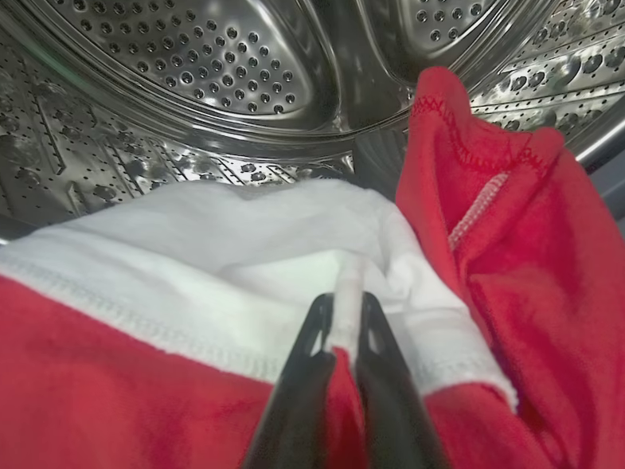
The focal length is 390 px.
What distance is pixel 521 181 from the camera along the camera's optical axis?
0.117 metres

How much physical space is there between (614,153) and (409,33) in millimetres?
273

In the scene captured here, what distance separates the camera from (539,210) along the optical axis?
11.2cm

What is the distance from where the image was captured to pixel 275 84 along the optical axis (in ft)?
1.186

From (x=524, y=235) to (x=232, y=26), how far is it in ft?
0.988

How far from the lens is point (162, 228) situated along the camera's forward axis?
0.410 ft

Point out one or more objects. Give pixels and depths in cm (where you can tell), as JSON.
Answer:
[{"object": "drum", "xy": [193, 50], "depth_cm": 33.2}, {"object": "held garment", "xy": [74, 408]}]

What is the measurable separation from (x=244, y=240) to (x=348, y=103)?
0.286 m

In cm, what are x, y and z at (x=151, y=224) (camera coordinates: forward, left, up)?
(12.5, 4.9, 0.3)

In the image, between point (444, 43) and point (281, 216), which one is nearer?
point (281, 216)

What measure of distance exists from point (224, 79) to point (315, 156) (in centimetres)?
10.8

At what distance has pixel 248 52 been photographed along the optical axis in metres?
0.339

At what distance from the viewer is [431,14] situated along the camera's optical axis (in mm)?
330

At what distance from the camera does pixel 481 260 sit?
0.112 m

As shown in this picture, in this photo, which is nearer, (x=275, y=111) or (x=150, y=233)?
(x=150, y=233)

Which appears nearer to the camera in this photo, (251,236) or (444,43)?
(251,236)

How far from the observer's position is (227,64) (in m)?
0.342

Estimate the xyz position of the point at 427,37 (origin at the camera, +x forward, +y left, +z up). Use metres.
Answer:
(0.342, -0.103, 0.176)
